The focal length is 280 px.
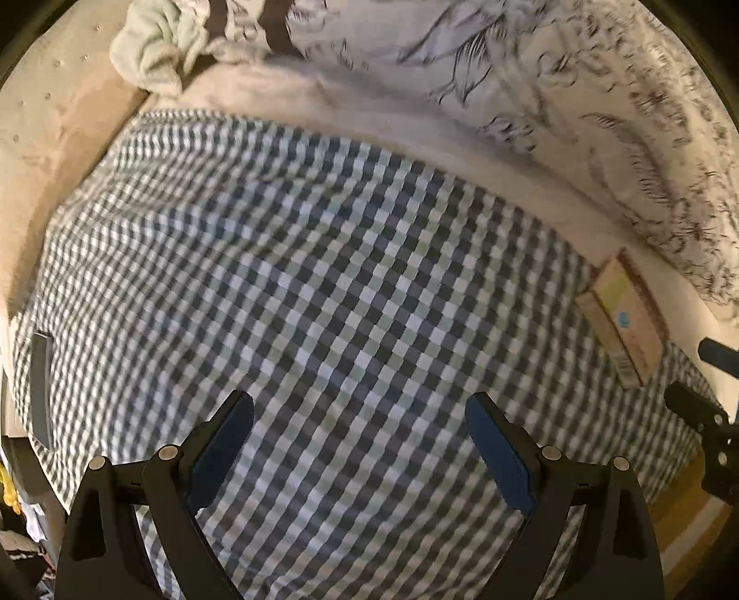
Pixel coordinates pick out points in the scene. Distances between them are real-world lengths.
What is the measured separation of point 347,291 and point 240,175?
14.6 centimetres

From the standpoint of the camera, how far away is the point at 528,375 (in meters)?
0.170

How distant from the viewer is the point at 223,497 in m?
0.164

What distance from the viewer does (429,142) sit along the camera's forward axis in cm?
20.7

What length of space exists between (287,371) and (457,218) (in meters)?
0.161

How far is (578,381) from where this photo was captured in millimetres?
166

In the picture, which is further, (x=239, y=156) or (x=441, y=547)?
(x=239, y=156)

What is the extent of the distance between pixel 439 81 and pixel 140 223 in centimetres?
30.6

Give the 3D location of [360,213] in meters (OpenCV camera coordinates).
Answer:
(-0.002, -0.071, 0.197)

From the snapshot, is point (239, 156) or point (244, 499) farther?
point (239, 156)

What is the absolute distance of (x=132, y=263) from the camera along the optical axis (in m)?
0.203

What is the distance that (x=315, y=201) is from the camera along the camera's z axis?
0.201 meters

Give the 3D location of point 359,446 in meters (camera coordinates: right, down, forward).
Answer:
(-0.003, 0.087, 0.169)

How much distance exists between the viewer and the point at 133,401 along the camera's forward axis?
0.590 ft

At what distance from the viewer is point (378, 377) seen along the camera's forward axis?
176mm

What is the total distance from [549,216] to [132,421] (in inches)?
15.90

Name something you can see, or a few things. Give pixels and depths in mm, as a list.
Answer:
- bed [287,116]: 222 mm
- checked cloth [324,300]: 187 mm

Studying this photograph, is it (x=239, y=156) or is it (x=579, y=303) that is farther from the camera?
(x=239, y=156)
